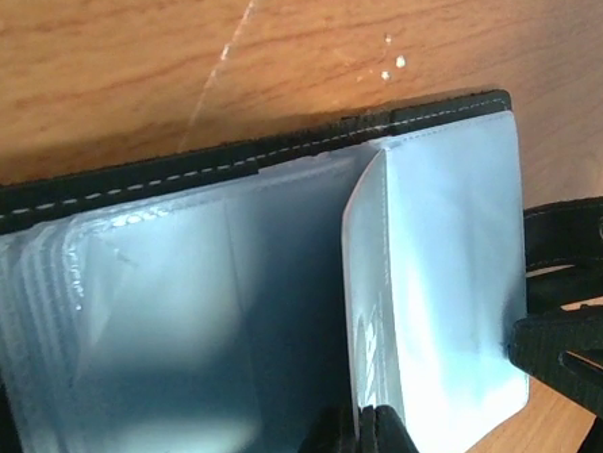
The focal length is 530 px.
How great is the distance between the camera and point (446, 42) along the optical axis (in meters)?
0.137

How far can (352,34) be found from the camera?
0.114 metres

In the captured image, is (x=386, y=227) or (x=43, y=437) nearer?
(x=43, y=437)

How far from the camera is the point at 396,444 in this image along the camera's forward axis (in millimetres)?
74

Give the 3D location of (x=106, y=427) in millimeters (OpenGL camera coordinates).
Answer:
(-28, -29, -77)

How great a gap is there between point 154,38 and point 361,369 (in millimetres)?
68

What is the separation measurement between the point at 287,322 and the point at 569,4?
16.6cm

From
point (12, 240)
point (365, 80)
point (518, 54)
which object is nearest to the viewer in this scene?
point (12, 240)

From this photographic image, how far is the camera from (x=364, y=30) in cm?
11.6

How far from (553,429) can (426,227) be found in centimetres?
15.5

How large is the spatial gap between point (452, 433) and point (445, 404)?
11 mm

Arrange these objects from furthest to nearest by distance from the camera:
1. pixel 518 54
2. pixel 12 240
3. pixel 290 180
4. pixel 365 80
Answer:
pixel 518 54 → pixel 365 80 → pixel 290 180 → pixel 12 240

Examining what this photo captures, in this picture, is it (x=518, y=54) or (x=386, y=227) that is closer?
(x=386, y=227)

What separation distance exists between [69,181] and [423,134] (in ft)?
0.253

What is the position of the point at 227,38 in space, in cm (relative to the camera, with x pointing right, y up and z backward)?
(-1.3, 3.2, -9.4)

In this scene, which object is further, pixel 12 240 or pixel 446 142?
pixel 446 142

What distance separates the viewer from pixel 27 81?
74 millimetres

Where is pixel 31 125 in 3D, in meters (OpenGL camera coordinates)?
(-0.036, 0.014, -0.075)

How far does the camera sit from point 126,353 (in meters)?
0.078

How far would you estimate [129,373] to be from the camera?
7.8 cm

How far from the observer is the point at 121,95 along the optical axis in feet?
0.270

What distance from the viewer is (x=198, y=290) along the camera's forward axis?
0.277ft

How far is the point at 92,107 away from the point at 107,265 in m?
0.024
